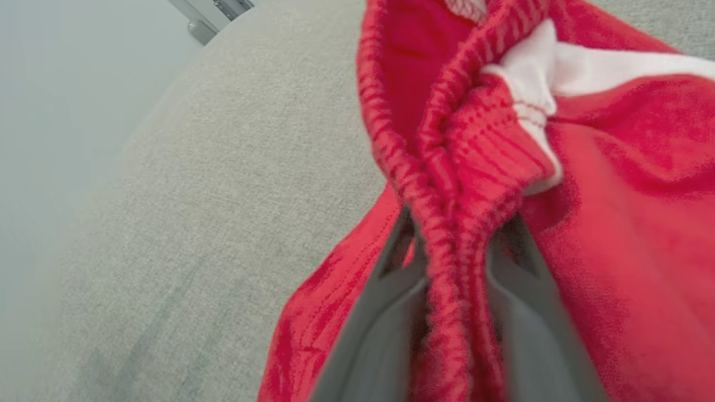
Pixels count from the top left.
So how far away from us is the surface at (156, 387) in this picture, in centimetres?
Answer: Roughly 29.1 cm from the viewpoint.
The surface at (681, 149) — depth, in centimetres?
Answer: Close to 12.4 cm.
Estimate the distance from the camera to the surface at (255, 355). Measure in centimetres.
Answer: I'd estimate 24.8 cm.
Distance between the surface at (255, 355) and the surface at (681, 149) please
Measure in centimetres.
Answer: Around 20.6 cm.
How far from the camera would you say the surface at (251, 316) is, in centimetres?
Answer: It's about 26.5 cm away.
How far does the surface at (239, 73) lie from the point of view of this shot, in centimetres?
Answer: Around 46.1 cm.
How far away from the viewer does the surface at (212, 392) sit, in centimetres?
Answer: It's 25.7 cm away.
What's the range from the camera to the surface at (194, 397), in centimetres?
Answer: I'd estimate 26.5 cm.
